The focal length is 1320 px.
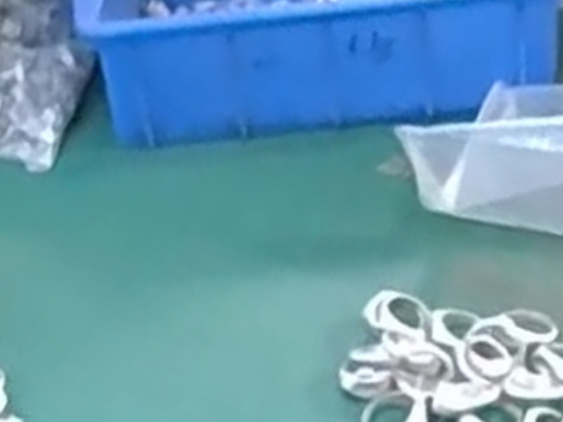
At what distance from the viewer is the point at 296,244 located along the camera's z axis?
58.5 centimetres

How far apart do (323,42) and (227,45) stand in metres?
0.046

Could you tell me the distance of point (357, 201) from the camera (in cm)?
60.2

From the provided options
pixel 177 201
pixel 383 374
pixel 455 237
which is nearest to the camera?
pixel 383 374

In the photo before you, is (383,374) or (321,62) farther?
(321,62)

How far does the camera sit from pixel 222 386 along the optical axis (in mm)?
505

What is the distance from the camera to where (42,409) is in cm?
50.1

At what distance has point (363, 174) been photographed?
0.621 m

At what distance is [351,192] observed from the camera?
60.9 cm

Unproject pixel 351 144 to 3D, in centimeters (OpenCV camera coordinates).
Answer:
(3.4, -3.2, 64.6)

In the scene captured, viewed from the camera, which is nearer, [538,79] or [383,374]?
[383,374]

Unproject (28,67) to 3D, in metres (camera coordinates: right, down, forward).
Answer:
(-0.132, -0.075, 0.690)

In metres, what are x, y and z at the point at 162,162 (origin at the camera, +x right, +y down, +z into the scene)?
(-0.059, -0.024, 0.654)

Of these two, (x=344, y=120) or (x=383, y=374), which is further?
(x=344, y=120)

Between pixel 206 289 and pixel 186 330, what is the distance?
2.9 centimetres

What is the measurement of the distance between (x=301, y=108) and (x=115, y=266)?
0.127m

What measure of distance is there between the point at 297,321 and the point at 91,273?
10.7cm

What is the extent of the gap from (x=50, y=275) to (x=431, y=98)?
202 millimetres

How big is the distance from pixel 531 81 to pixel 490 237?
115mm

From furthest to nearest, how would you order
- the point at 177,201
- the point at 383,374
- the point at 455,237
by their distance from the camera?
the point at 177,201 > the point at 455,237 > the point at 383,374

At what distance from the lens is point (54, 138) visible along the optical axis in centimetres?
66.7

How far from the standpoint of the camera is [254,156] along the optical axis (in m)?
0.651

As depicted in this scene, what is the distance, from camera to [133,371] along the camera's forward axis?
0.520m
